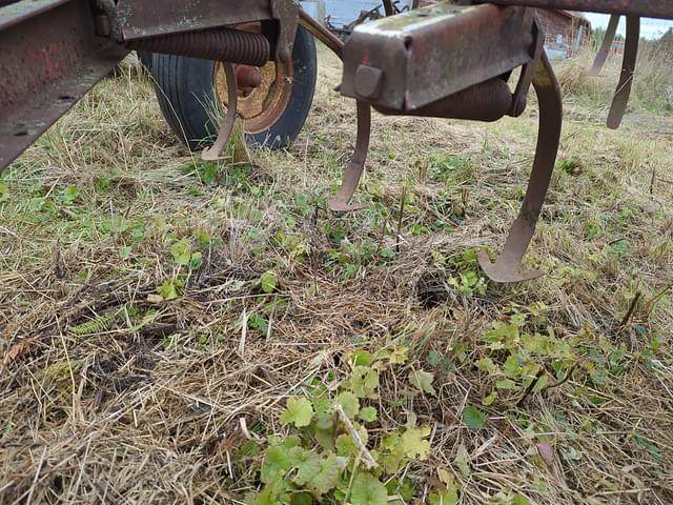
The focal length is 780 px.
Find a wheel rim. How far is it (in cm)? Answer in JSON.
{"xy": [261, 96], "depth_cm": 299.2}
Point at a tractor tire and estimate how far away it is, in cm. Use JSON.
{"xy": [257, 109], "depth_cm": 299.2}
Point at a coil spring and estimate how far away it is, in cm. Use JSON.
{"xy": [211, 45], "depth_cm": 182.0}
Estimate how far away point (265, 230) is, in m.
2.249
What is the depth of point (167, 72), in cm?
268.3
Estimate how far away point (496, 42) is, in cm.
157.4
